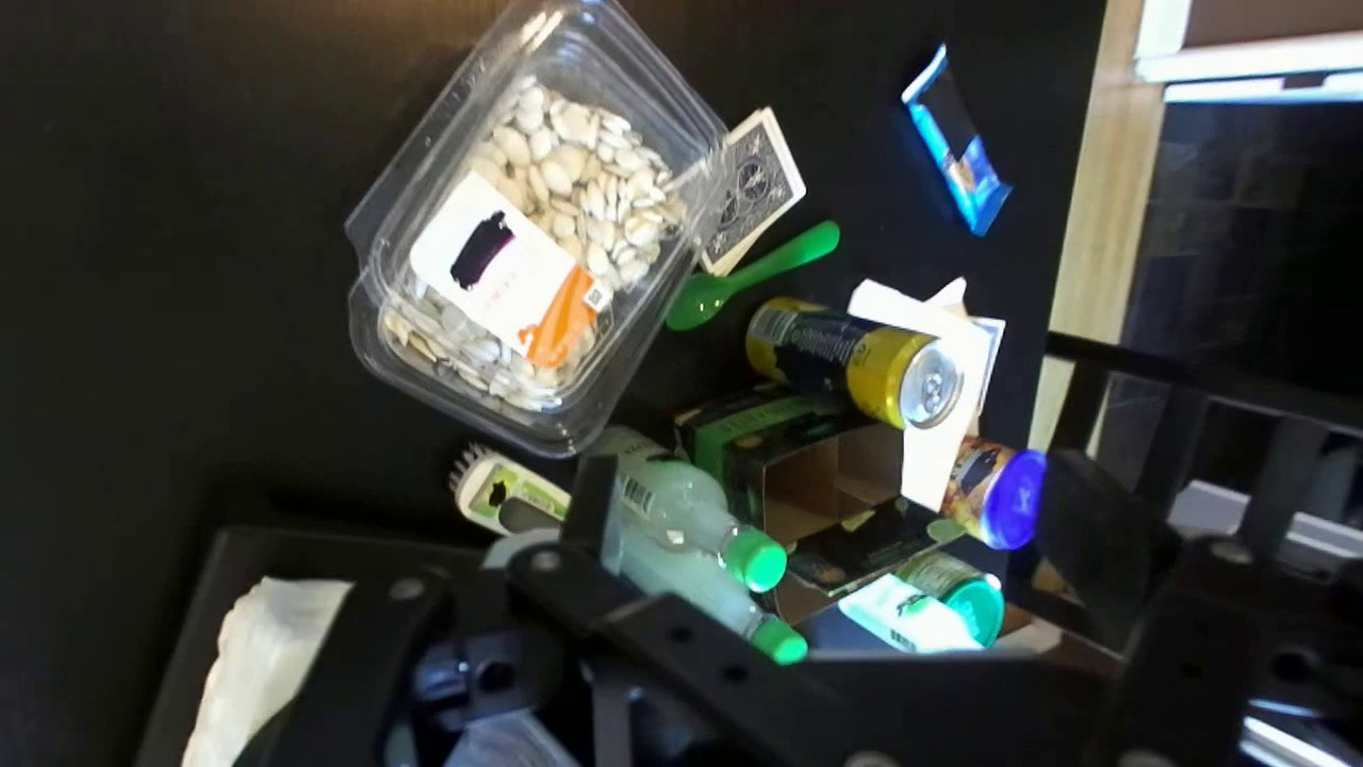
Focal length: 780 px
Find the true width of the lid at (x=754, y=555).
1.2 inches.

